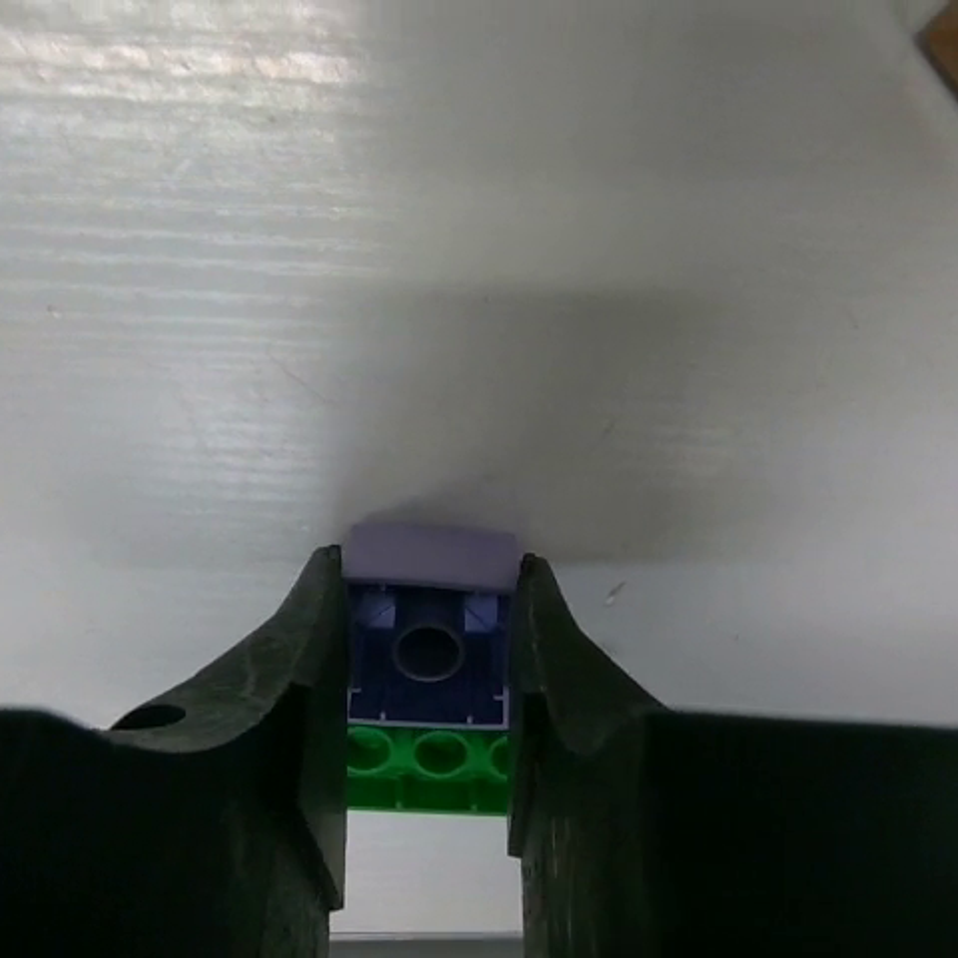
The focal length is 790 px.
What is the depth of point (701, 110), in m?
0.122
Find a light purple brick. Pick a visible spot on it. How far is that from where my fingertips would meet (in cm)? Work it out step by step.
Where the fingertips would meet: at (437, 574), depth ≈ 14.9 cm
Light purple brick: at (432, 635), depth ≈ 14.4 cm
Forward = object depth - fingertip depth = 14.4 - 14.9 = -0.5 cm
Right of the fingertips ≈ -0.1 cm
Down from the fingertips ≈ 1.1 cm
Distance = √(forward² + right² + down²) = √((-0.5)² + (-0.1)² + 1.1²) = 1.2 cm
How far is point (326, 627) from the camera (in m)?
0.114
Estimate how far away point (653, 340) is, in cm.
13.8
